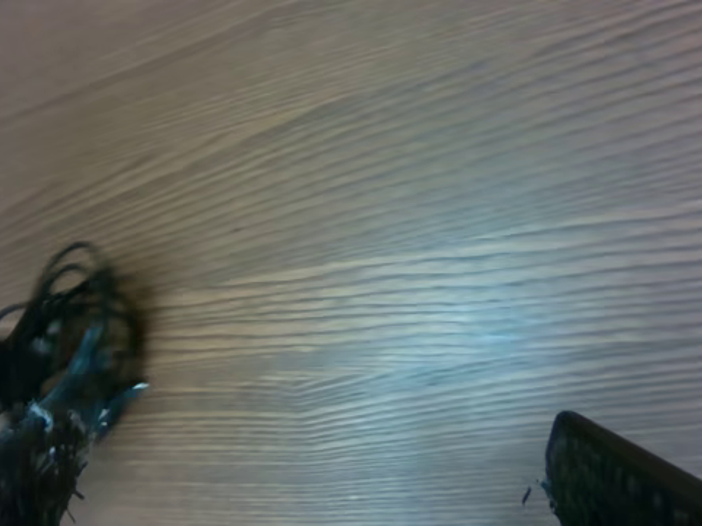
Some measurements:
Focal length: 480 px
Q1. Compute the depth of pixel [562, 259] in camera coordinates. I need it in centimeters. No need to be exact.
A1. Roughly 27cm from the viewpoint.

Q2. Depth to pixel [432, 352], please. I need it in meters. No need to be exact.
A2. Depth: 0.28m.

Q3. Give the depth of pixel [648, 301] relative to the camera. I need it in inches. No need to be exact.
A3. 10in from the camera.

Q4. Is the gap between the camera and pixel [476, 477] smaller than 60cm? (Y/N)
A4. Y

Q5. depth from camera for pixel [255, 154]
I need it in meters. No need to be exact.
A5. Pixel [255, 154] sits about 0.35m away.

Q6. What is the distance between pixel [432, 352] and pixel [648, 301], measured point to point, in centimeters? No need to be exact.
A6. I get 12cm.

